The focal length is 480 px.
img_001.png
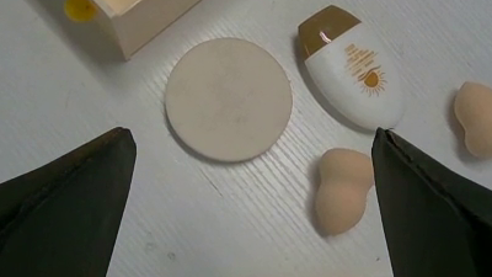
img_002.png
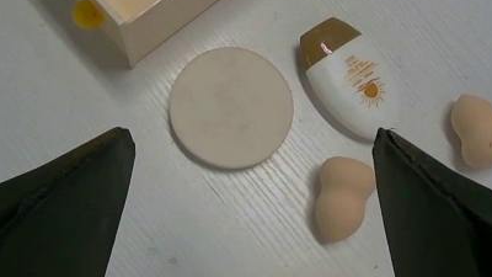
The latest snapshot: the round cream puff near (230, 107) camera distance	34.1 cm
